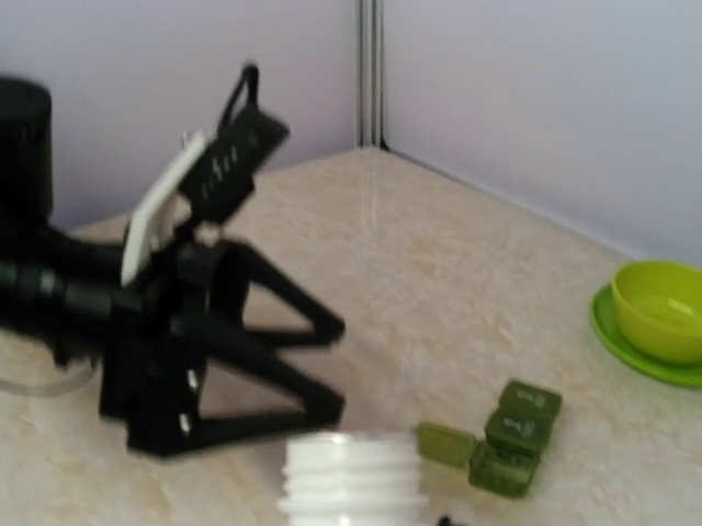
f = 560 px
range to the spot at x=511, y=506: 0.322 meters.
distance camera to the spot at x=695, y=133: 0.505 meters.
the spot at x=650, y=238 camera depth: 0.583 meters.
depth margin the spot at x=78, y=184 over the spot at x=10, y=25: 0.131 meters.
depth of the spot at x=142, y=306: 0.211 meters.
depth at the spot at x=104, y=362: 0.222 meters.
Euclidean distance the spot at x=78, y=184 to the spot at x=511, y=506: 0.638 meters.
